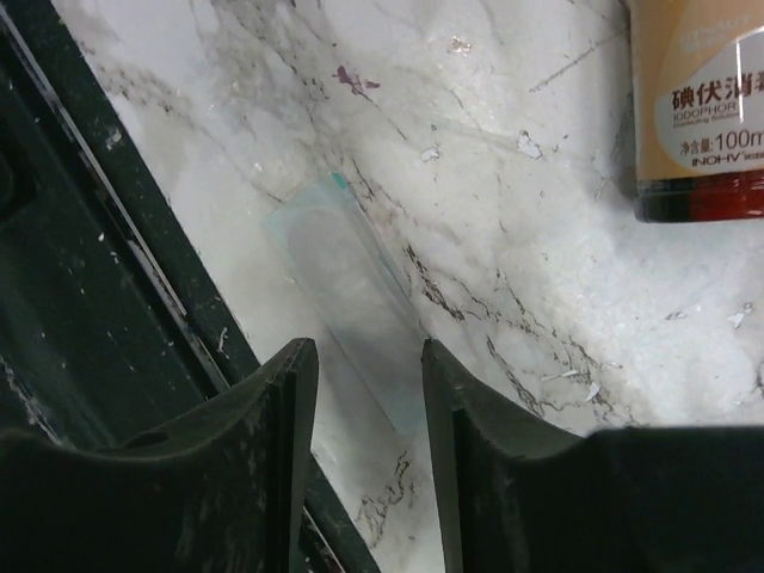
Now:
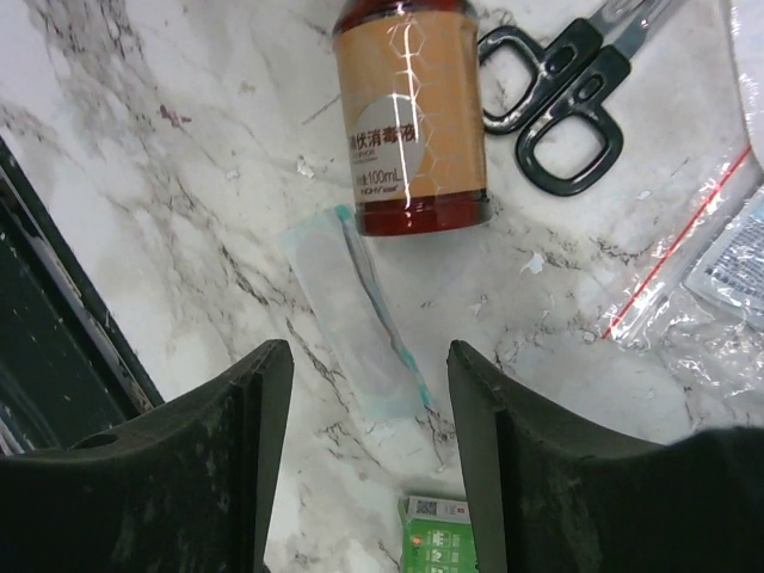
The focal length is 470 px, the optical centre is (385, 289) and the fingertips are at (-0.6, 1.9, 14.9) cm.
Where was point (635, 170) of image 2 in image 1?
out of view
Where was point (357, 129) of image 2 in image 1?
[701, 78]
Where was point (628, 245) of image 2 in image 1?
out of view
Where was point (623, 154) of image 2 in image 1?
out of view
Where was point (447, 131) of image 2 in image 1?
out of view
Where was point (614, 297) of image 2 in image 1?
out of view
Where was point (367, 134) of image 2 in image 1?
[724, 82]
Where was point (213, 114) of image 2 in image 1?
[410, 77]
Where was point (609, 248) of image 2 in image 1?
out of view
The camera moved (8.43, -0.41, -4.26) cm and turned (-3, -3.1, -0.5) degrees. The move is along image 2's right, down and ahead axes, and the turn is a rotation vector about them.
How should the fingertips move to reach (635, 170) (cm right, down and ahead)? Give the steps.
Same point in image 1: out of view, so can't triangulate
Estimated depth ~ 16.3 cm
Right of the camera = (x - centre x) * depth / focal length = (635 - 385) * 16.3 / 470 = 8.7 cm
Down from the camera = (y - centre y) * depth / focal length = (170 - 289) * 16.3 / 470 = -4.1 cm
From the fingertips = (right, down, depth) - fingertips = (8.7, -4.1, 16.3) - (-0.6, 1.9, 14.9) = (9.3, -6.0, 1.4) cm
Is that point where the fingertips would close? no
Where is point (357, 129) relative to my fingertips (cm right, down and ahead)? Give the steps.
Same point in image 1: (701, 78)
Lens distortion: small
Corrected for the turn = (701, 78) rotated by (3, 3.1, 0.5) degrees = (750, 42)
Parallax in x = 750 - 357 = 393 px
Pixels from centre = 750 - 385 = 365 px
Depth = (focal length * move right - pixels from centre * move ahead) / parallax = (470 * 8.43 - 365 * (-4.26)) / 393 = (3962.1 - (-1554.9)) / 393 = 5517 / 393 = 14.0 cm
Right of the camera = (x - centre x) * depth / focal length = (357 - 385) * 14.0 / 470 = -0.8 cm
Down from the camera = (y - centre y) * depth / focal length = (129 - 289) * 14.0 / 470 = -4.8 cm
From the fingertips = (right, down, depth) - fingertips = (-0.8, -4.8, 14.0) - (-0.6, 1.9, 14.9) = (-0.2, -6.7, -0.9) cm
Is that point where the fingertips would close? no
